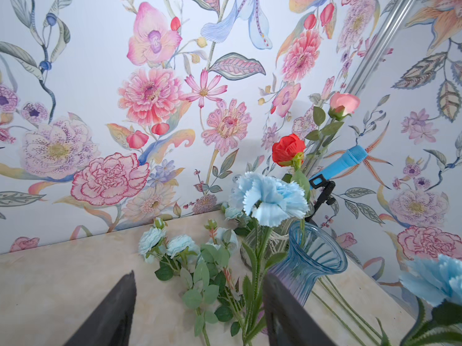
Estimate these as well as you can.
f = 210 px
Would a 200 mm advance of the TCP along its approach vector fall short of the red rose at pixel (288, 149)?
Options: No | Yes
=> Yes
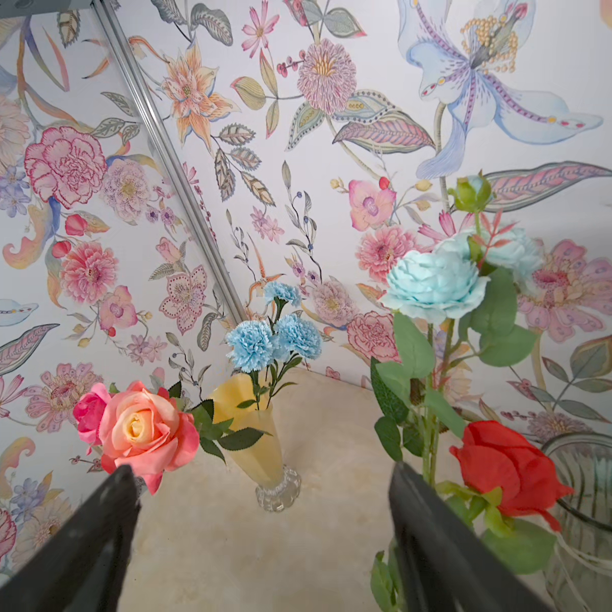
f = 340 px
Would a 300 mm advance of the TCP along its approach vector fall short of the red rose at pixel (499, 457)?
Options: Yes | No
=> No
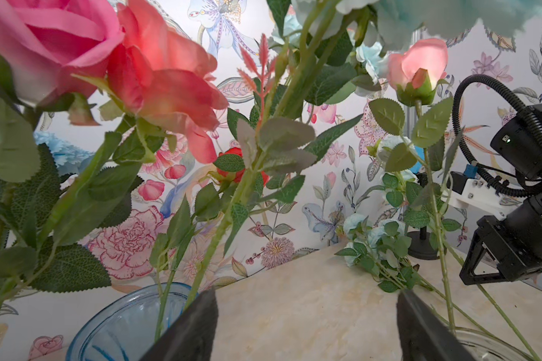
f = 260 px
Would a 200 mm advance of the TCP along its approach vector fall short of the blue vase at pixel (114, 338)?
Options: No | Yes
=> No
